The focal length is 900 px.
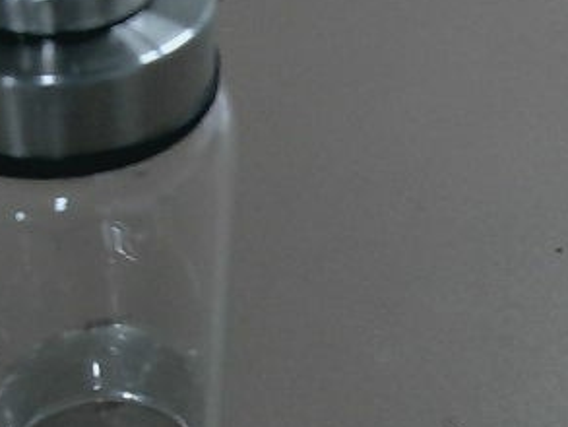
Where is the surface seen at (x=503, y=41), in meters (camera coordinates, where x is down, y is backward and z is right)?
(-0.082, -0.432, 0.104)

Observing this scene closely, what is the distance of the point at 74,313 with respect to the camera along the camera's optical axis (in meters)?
0.152

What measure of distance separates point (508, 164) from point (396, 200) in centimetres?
5.5

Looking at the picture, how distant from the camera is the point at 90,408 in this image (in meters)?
0.170

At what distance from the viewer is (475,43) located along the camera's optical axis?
1.409 feet

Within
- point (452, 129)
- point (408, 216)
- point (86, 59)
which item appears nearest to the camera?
point (86, 59)

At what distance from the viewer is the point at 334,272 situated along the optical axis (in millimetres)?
320

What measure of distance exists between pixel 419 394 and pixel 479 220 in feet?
0.287

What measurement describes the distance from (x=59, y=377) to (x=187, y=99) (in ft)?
0.196

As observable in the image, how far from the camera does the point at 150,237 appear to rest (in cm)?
14.8

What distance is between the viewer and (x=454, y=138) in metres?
0.378

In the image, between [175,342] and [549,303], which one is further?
[549,303]

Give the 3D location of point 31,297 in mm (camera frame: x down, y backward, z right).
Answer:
(14, -148, -42)

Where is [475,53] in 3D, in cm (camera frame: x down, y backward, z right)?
(-7.5, -42.4, 9.0)

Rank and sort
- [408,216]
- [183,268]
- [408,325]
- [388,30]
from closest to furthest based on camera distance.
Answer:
[183,268]
[408,325]
[408,216]
[388,30]

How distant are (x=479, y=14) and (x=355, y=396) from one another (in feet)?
0.781

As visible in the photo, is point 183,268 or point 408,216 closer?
point 183,268

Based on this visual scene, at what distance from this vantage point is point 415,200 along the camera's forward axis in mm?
350

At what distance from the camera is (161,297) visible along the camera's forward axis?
160 mm

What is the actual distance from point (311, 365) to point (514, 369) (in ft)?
0.224

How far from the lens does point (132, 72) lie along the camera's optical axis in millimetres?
127

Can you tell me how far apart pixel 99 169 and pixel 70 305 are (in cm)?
2.9

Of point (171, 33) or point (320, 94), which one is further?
point (320, 94)
